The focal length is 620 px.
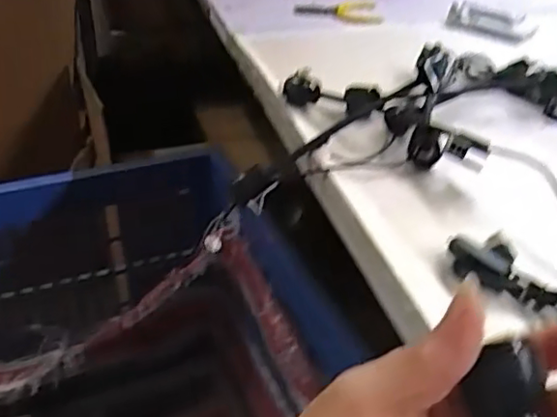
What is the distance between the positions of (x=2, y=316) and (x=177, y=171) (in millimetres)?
376

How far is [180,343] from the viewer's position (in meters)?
1.239

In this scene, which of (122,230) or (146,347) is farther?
(146,347)

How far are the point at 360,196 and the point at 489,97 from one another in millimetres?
230

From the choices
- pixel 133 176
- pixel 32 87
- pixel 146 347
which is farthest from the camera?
pixel 32 87

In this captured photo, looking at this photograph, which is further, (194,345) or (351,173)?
(194,345)

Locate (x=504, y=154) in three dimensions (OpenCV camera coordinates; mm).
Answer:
(181, -43, 495)

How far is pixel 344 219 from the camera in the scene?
18.22 inches

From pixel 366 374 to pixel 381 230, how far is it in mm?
263

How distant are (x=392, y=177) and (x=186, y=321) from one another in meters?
0.793

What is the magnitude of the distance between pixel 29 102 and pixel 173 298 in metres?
0.619

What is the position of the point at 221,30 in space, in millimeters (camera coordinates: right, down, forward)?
(-76, -239, 837)

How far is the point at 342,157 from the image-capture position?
520 mm

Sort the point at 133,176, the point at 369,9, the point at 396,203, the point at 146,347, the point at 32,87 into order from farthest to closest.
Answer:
the point at 32,87
the point at 146,347
the point at 133,176
the point at 369,9
the point at 396,203

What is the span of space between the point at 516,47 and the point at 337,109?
33.8 centimetres

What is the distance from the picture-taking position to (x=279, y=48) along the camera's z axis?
30.65 inches

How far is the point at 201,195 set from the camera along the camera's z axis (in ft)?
3.443

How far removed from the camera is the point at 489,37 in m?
0.807

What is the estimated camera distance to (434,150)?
0.521 m

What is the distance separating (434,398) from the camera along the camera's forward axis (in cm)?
19.9

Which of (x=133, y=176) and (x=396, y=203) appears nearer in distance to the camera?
(x=396, y=203)

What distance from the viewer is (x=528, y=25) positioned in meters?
0.815

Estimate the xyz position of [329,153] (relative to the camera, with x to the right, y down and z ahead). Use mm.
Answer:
(43, -46, 521)
